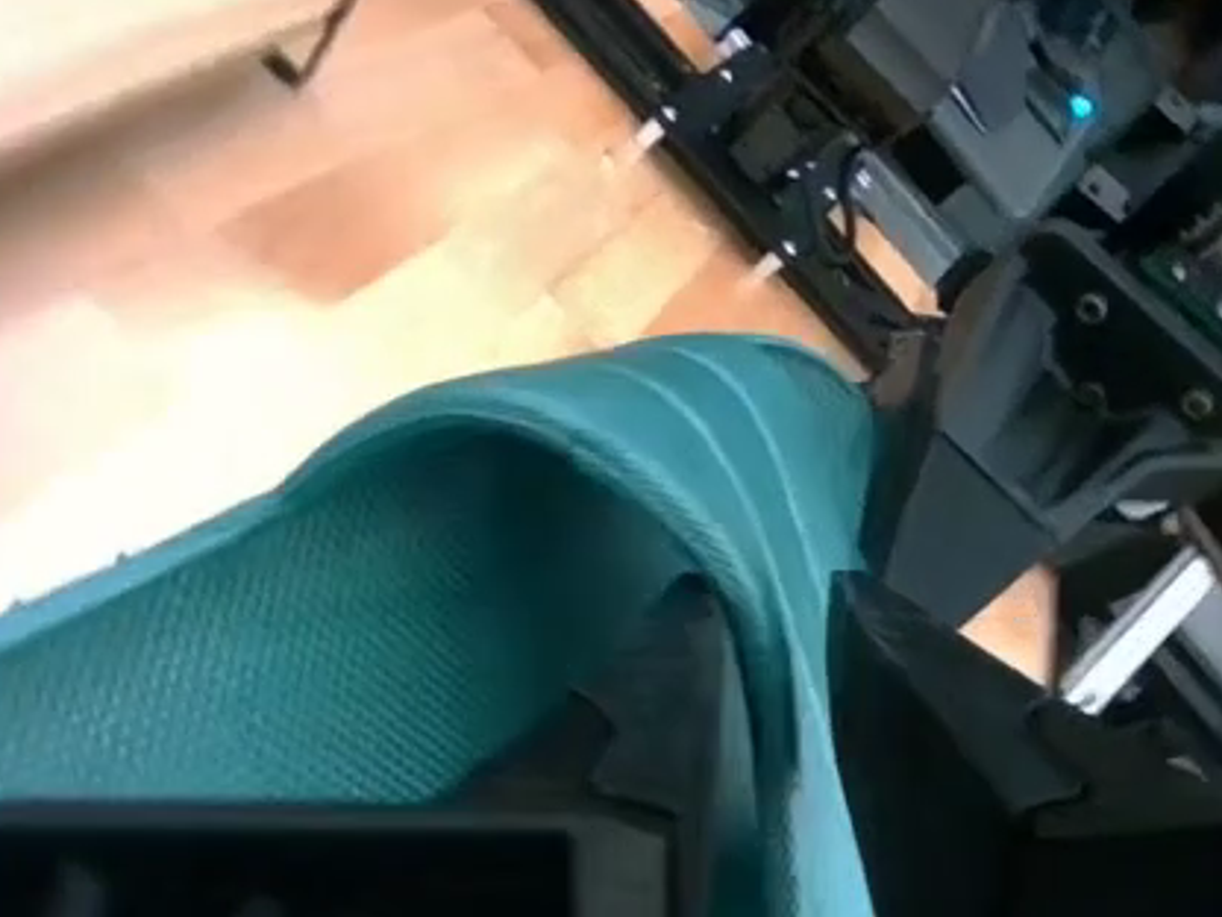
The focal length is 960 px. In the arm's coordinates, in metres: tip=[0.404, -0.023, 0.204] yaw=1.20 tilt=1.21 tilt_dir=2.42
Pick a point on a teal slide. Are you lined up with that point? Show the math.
Teal slide: pixel (312, 656)
Going straight down, the gripper lands at: (749, 621)
Gap right in the picture ≈ -0.025 m
Gap up in the picture ≈ 0.012 m (as if seen from straight overhead; perspective puts the point's pixel below the landing spot)
Picture right, in the arm's axes = (cos(yaw), sin(yaw)) = (cos(1.20), sin(1.20)) = (0.362, 0.932)
Picture up, in the arm's axes = (-sin(yaw), cos(yaw)) = (-0.932, 0.362)
Move = gap right × picture right + gap up × picture up = -0.025 × (0.362, 0.932) + 0.012 × (-0.932, 0.362) = (-0.020, -0.019) m
New position = tip + move = (0.404, -0.023) + (-0.020, -0.019) = (0.384, -0.042) m
Length of the move = √((-0.020)² + (-0.019)²) = 0.028 m
Lined up (within 0.02 m)? 0.028 ≥ 0.02, so no
